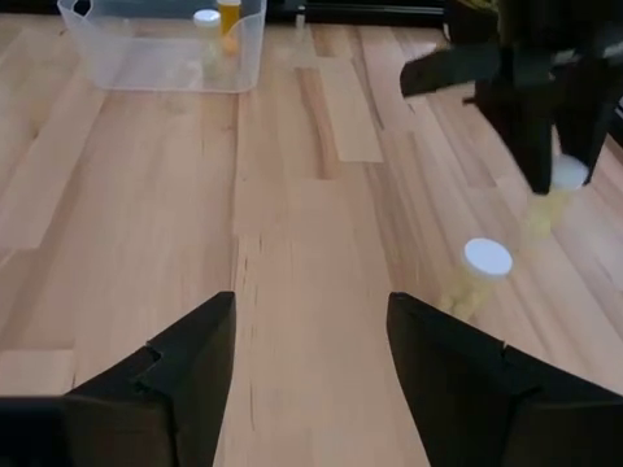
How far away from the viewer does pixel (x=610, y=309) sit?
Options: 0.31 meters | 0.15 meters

0.31 meters

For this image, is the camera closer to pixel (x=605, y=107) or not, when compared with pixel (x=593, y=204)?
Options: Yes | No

Yes

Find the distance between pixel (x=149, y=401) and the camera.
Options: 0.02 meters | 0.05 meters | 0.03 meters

0.05 meters

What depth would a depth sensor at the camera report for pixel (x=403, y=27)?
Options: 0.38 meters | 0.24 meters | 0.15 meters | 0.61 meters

0.61 meters

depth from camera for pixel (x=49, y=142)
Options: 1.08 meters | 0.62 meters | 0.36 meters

0.36 meters

